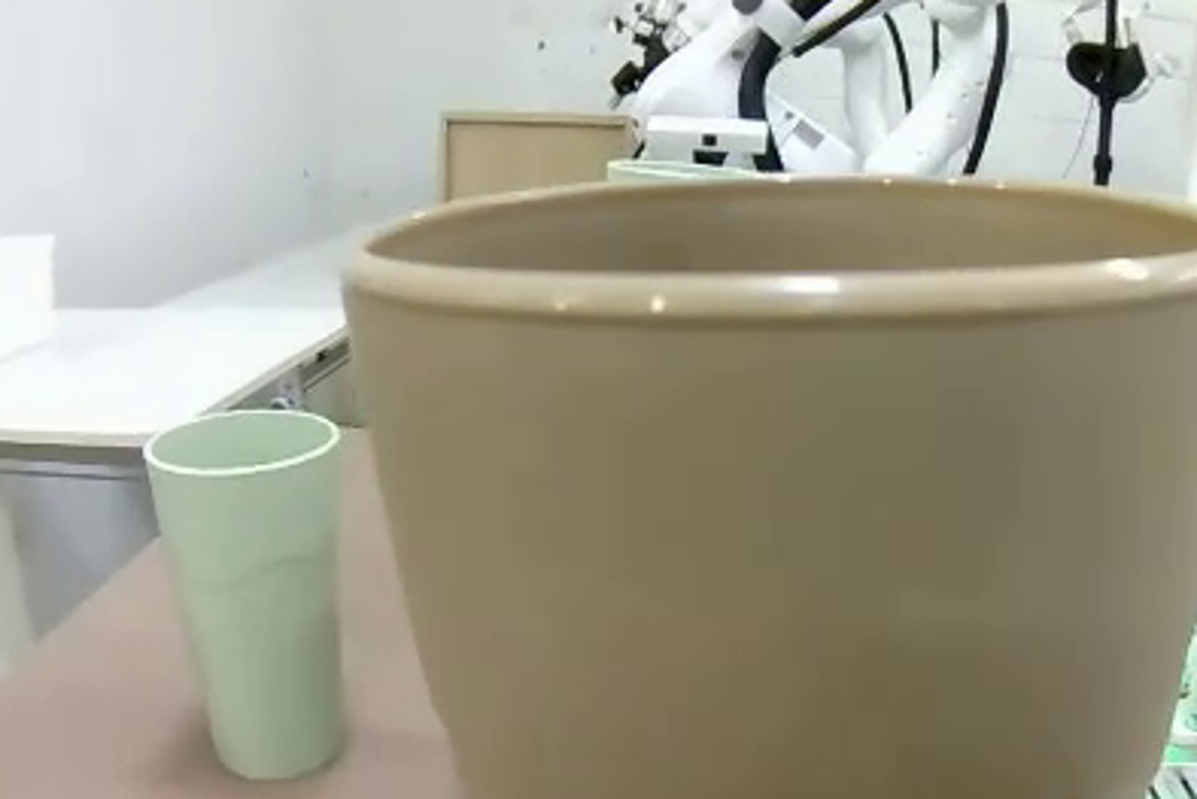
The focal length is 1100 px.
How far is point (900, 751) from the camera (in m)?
0.07
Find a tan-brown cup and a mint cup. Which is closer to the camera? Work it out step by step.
Tan-brown cup: pixel (803, 493), depth ≈ 6.2 cm
Mint cup: pixel (244, 478), depth ≈ 42.3 cm
Comparison: 6.2 < 42.3
Closer: tan-brown cup
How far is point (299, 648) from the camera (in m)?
0.47
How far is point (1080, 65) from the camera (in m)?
1.98
